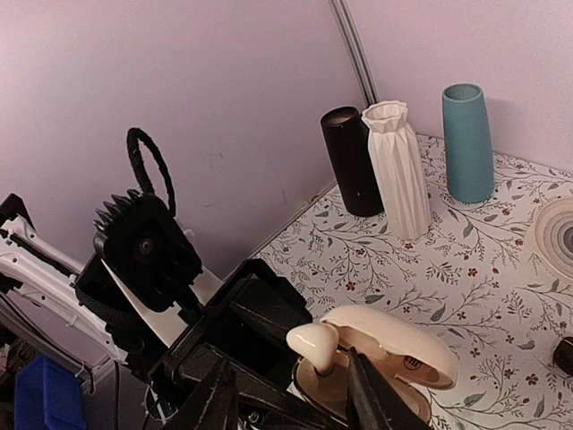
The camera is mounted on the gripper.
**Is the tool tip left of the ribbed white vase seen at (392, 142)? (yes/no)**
yes

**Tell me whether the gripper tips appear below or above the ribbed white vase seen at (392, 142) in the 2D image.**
below

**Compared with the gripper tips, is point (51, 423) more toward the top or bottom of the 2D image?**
bottom

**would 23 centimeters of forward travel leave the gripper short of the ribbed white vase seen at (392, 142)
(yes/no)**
yes

